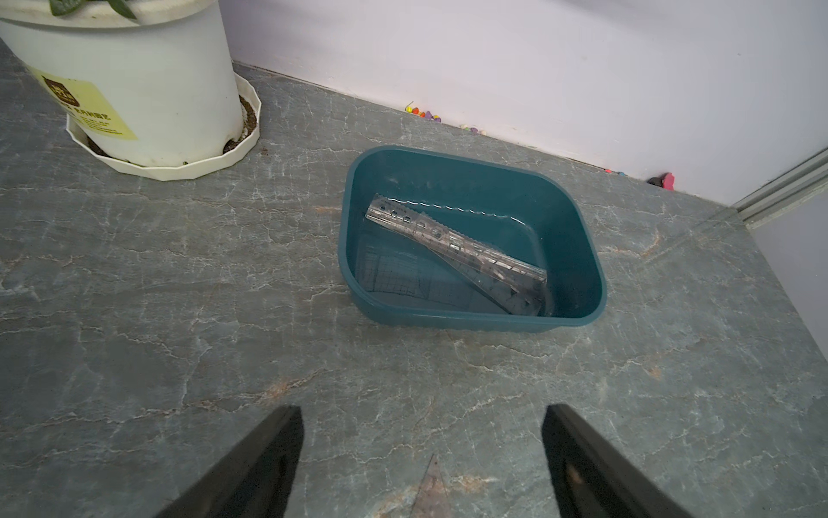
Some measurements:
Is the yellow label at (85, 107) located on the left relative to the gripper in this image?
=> Yes
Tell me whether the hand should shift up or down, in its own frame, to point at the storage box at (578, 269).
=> down
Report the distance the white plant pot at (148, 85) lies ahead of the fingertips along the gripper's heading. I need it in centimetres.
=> 18.9
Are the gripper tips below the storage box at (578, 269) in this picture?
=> Yes
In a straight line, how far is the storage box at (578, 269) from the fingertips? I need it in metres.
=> 0.266
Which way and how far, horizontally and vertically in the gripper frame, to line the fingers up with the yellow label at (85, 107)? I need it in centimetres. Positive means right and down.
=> (-25.4, -8.2)
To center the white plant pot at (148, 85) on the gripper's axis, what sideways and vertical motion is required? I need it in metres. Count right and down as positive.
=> (-0.204, -0.096)
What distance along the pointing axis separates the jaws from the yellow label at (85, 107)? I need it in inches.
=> 7.2
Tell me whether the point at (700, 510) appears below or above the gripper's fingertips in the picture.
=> Below
